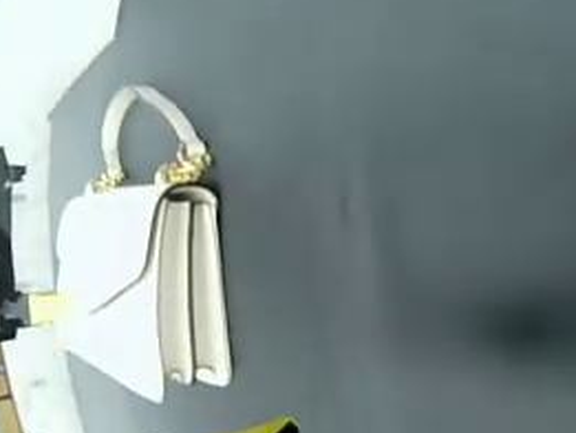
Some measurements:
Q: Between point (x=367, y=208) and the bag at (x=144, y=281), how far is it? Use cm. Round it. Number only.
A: 15
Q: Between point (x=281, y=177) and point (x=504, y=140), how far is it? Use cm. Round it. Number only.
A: 13
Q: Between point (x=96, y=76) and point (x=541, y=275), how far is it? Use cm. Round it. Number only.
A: 55
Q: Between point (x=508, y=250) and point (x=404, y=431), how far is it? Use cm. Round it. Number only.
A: 10
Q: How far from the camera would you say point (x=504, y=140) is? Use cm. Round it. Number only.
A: 17
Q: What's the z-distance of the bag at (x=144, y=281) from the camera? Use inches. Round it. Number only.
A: 11
